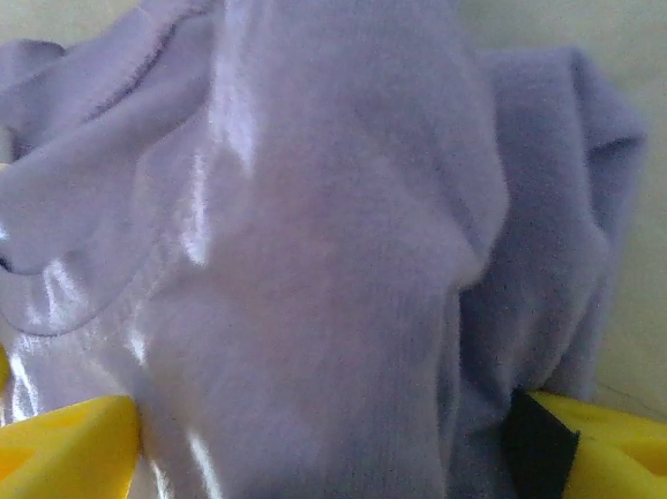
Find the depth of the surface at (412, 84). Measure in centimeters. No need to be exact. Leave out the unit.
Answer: 7
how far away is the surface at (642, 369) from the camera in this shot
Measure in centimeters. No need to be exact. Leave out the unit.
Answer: 8
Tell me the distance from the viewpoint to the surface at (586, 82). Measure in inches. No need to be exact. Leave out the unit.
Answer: 3
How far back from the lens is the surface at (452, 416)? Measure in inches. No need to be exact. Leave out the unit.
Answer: 3
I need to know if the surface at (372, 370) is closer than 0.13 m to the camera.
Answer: Yes
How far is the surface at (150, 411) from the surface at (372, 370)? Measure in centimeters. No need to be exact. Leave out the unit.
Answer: 5
